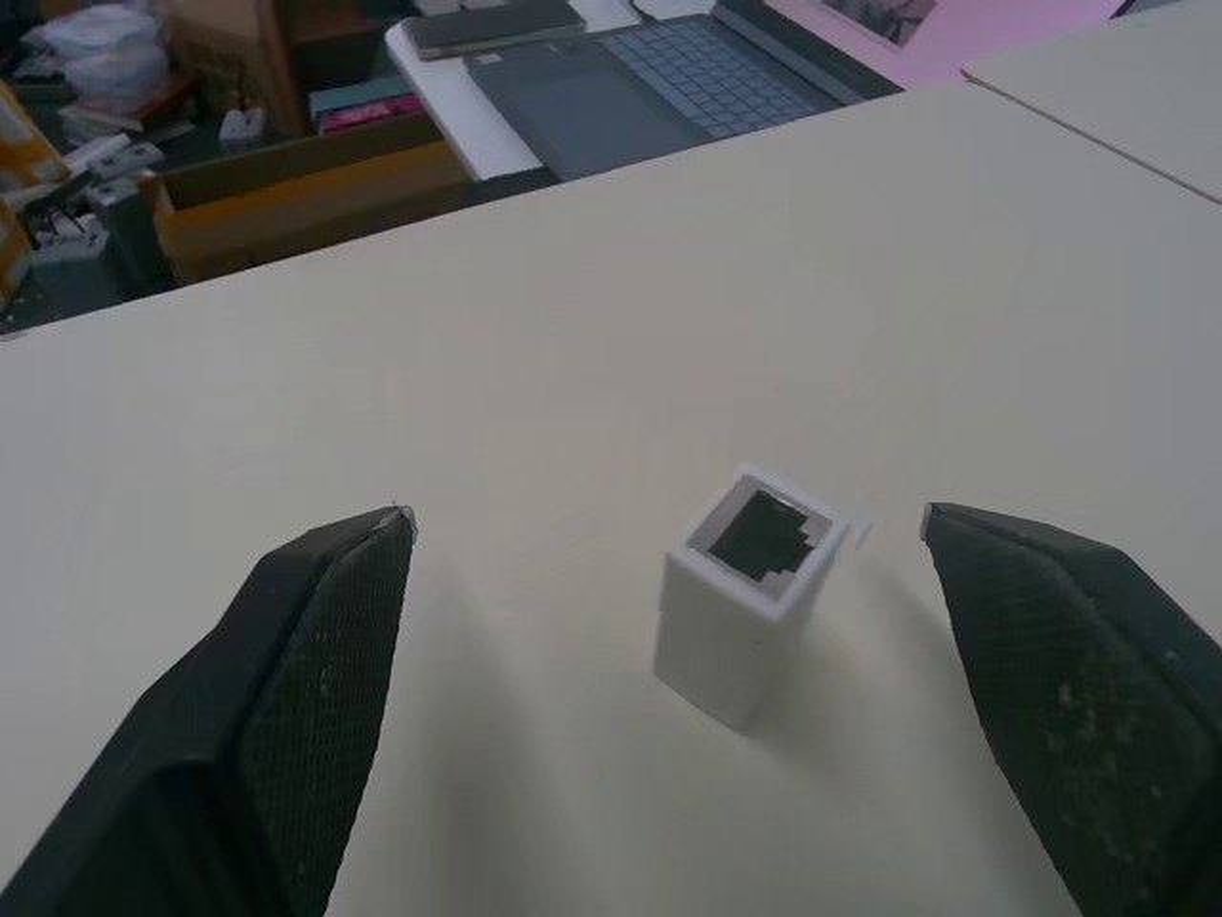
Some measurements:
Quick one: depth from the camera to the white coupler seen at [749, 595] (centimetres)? The camera is 8.9 cm from the white coupler seen at [749, 595].
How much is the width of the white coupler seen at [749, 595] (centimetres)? About 1.7 cm.
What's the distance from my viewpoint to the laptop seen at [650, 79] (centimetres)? Approximately 52.4 cm.
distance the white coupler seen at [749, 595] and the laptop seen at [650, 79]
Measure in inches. Looks like 20.5 in.
